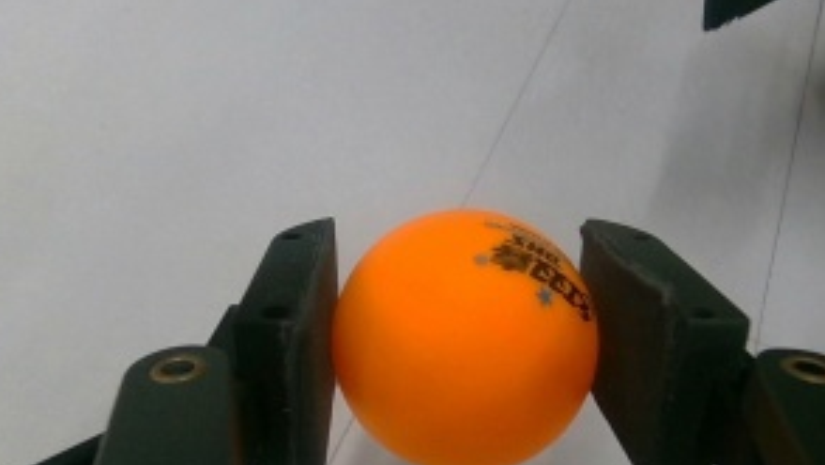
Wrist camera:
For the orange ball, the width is 0.039 m.
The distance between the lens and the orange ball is 0.081 m.
